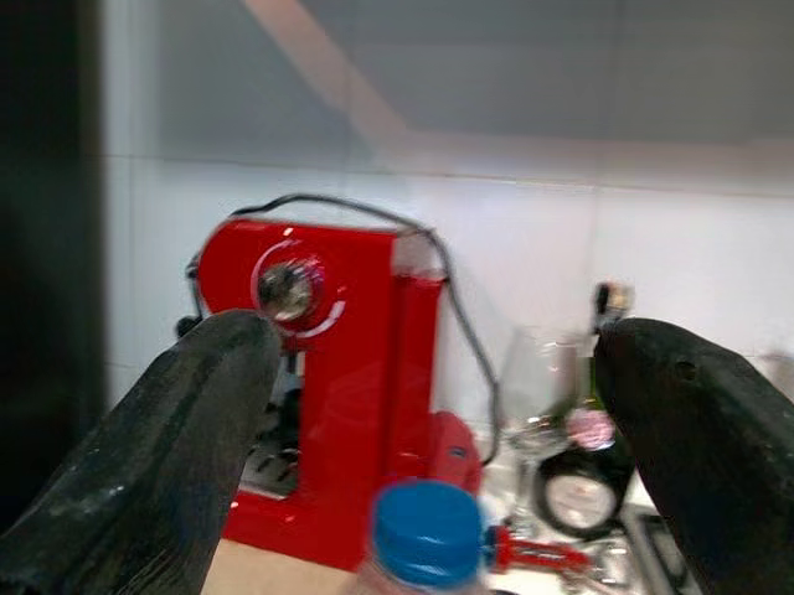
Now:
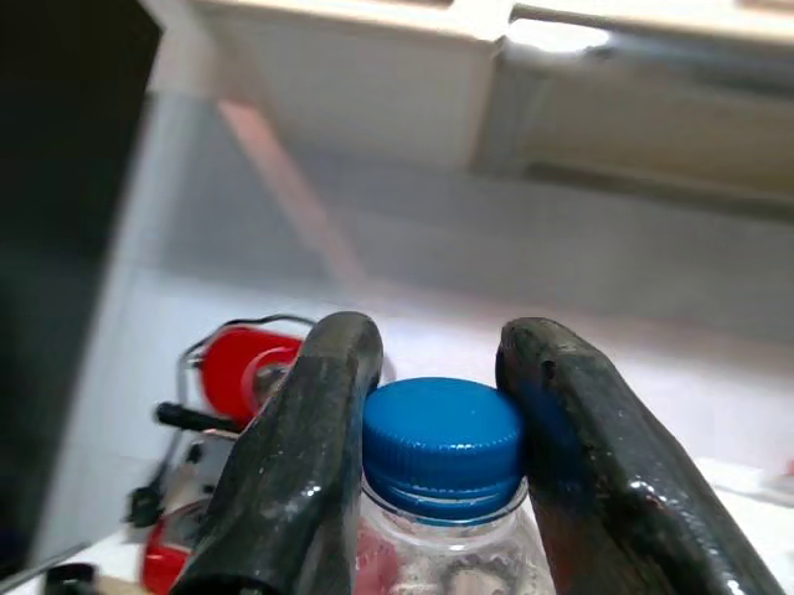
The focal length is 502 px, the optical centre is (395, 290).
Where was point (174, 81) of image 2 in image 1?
out of view
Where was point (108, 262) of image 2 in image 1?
[98, 157]
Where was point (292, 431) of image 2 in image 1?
on the gripper
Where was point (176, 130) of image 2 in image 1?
out of view
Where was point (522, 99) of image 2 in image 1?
out of view
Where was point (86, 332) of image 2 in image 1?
[94, 244]
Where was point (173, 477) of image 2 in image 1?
hidden
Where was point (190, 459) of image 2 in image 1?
hidden
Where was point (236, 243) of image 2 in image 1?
[238, 111]
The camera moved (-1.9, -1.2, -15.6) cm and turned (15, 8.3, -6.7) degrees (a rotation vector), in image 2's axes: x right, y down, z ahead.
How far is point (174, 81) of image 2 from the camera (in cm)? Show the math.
In image 1: out of view, so can't triangulate
Depth ~ 81.6 cm
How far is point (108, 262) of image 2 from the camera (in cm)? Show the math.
In image 1: (98, 157)
Lens distortion: small
Without the rotation = (98, 157) rotated by (-15, -8.3, 6.7) degrees = (18, 245)
Disparity in x = 18 - 108 = -90 px
Pixels from centre = 18 - 395 = -377 px
Depth = (focal length * move right - pixels from centre * move ahead) / disparity = (502 * (-1.9) - (-377) * (-15.6)) / (-90) = (-953.8 - 5881.2) / (-90) = -6835 / (-90) = 75.9 cm
